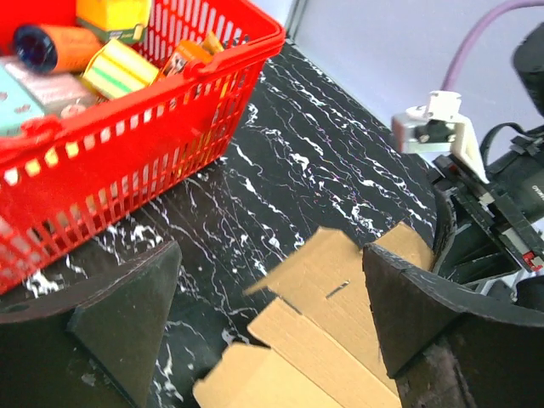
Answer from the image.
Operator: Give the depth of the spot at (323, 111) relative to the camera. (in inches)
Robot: 28.6 in or so.
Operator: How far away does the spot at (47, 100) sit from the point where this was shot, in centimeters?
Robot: 41.2 cm.
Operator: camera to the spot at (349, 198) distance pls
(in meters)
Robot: 0.612 m, roughly.
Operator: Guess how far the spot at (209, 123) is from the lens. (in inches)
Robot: It's about 17.4 in away.
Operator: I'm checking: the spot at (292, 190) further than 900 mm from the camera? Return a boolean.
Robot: False
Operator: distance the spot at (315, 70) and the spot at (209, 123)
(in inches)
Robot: I get 18.4 in.
